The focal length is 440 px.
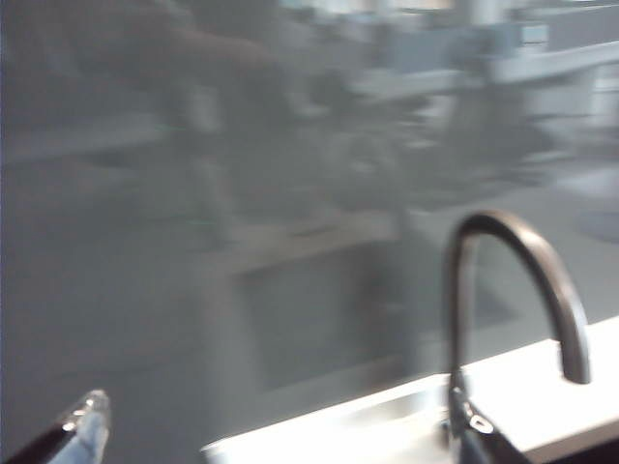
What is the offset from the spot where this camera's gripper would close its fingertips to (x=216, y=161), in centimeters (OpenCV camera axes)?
(-10.1, -11.6, 38.3)

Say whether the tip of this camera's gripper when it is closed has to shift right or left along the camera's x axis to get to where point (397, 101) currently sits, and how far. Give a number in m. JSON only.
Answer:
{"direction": "right", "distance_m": 0.101}

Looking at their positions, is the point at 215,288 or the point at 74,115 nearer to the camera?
the point at 74,115

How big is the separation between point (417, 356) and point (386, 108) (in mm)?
376

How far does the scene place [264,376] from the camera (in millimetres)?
612

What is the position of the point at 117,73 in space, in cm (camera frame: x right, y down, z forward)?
(-19.1, -15.2, 42.2)

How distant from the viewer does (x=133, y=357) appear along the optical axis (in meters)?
0.546

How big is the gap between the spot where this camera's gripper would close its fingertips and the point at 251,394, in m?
0.564

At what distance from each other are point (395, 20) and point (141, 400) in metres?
0.553

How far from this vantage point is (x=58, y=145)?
1.421 feet

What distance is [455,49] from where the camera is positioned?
494mm

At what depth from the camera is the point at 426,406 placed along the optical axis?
0.674 meters

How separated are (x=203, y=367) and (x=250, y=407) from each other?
0.335 ft

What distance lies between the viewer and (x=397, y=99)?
500mm

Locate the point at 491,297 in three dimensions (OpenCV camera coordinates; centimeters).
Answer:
(25.9, 9.5, 65.5)

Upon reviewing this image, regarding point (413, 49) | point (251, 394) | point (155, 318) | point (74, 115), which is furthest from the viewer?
point (251, 394)

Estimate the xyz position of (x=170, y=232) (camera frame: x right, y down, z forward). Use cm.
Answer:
(-16.6, -0.1, 49.5)

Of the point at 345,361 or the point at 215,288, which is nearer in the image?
the point at 215,288

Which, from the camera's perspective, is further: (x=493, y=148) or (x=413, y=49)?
(x=493, y=148)

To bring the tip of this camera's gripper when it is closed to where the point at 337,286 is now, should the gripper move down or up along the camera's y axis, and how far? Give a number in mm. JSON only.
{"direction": "down", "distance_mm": 33}

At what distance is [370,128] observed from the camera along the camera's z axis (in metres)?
0.505

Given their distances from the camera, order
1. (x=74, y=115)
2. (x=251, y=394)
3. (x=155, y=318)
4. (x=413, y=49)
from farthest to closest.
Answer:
(x=251, y=394) → (x=155, y=318) → (x=413, y=49) → (x=74, y=115)

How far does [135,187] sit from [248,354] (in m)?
0.264

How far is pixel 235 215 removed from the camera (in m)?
0.506

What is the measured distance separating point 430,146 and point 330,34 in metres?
0.177

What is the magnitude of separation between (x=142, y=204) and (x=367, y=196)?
258 millimetres

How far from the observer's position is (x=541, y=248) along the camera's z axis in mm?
348
